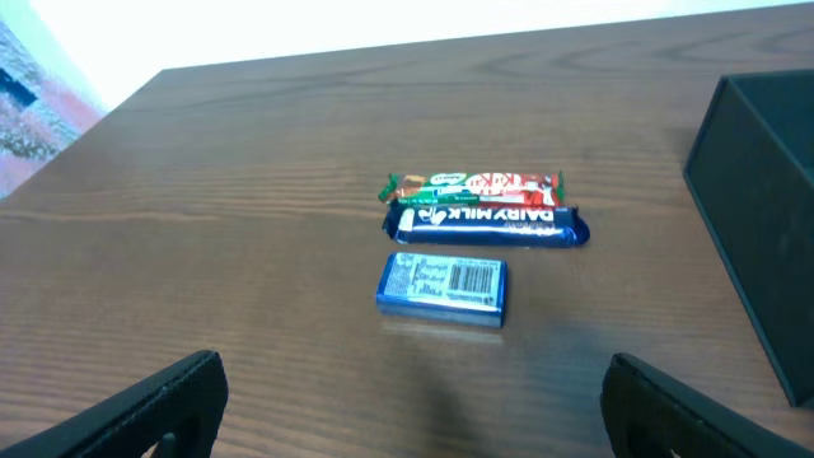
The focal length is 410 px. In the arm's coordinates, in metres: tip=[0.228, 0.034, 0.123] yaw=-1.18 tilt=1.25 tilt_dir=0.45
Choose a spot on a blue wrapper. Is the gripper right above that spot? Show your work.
Blue wrapper: pixel (445, 224)
Spot straight below the gripper: below the image
Offset right in the image ≈ 0.007 m
Offset up in the image ≈ 0.168 m
Image right, in the arm's axes = (cos(yaw), sin(yaw)) = (cos(-1.18), sin(-1.18)) = (0.381, -0.925)
Image up, in the arm's axes = (-sin(yaw), cos(yaw)) = (0.925, 0.381)
Move = offset right * image right + offset up * image up = 0.007 * (0.381, -0.925) + 0.168 * (0.925, 0.381) = (0.158, 0.058) m
Target = tip + move = (0.228, 0.034) + (0.158, 0.058) = (0.386, 0.092) m
Length of the move = sqrt(0.158^2 + 0.058^2) = 0.168 m
Lined up (within 0.02 m)? 0.168 >= 0.02, so no
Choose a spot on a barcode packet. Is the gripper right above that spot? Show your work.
Barcode packet: pixel (448, 288)
Spot straight below the gripper: below the image
Offset right in the image ≈ 0.006 m
Offset up in the image ≈ 0.108 m
Image right, in the arm's axes = (cos(yaw), sin(yaw)) = (cos(-1.18), sin(-1.18)) = (0.381, -0.925)
Image up, in the arm's axes = (-sin(yaw), cos(yaw)) = (0.925, 0.381)
Move = offset right * image right + offset up * image up = 0.006 * (0.381, -0.925) + 0.108 * (0.925, 0.381) = (0.102, 0.036) m
Target = tip + move = (0.228, 0.034) + (0.102, 0.036) = (0.330, 0.070) m
Length of the move = sqrt(0.102^2 + 0.036^2) = 0.108 m
Lined up (within 0.02 m)? 0.108 >= 0.02, so no
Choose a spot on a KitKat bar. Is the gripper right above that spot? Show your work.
KitKat bar: pixel (478, 190)
Spot straight below the gripper: below the image
Offset right in the image ≈ 0.034 m
Offset up in the image ≈ 0.197 m
Image right, in the arm's axes = (cos(yaw), sin(yaw)) = (cos(-1.18), sin(-1.18)) = (0.381, -0.925)
Image up, in the arm's axes = (-sin(yaw), cos(yaw)) = (0.925, 0.381)
Move = offset right * image right + offset up * image up = 0.034 * (0.381, -0.925) + 0.197 * (0.925, 0.381) = (0.195, 0.044) m
Target = tip + move = (0.228, 0.034) + (0.195, 0.044) = (0.423, 0.078) m
Length of the move = sqrt(0.195^2 + 0.044^2) = 0.200 m
Lined up (within 0.02 m)? 0.200 >= 0.02, so no
